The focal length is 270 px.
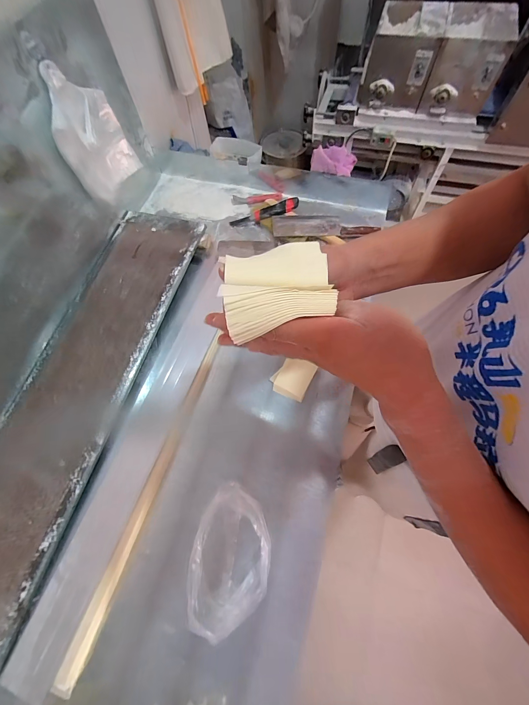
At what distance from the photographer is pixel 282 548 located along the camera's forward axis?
537mm

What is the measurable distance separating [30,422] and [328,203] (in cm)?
107.6

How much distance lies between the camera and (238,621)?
49.4 centimetres

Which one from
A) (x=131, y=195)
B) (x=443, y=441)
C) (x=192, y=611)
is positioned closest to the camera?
(x=443, y=441)

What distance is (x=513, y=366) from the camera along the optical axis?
21.0 cm

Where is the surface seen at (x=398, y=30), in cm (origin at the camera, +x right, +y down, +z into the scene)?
(65.7, -158.4, 134.2)

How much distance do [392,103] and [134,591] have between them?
2.05 m

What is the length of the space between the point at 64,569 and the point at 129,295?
640 mm

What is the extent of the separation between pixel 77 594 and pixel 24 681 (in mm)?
133

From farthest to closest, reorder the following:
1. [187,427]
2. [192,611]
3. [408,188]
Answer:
[408,188], [187,427], [192,611]

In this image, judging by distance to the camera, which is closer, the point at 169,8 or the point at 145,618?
the point at 145,618

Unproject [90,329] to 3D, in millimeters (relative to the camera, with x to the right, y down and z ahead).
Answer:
(-472, -63, 742)

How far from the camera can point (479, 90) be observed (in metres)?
1.20

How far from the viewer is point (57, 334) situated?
0.75 meters

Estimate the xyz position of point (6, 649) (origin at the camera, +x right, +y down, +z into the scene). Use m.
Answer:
(-0.485, 0.559, 0.512)

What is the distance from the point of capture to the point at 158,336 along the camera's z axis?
2.461 feet

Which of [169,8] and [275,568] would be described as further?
[169,8]

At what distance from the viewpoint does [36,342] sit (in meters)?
0.71

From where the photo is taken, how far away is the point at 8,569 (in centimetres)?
55.3

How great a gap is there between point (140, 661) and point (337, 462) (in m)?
0.52

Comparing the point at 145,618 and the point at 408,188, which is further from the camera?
the point at 408,188

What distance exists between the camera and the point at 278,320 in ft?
0.70

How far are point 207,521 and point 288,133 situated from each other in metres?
2.55
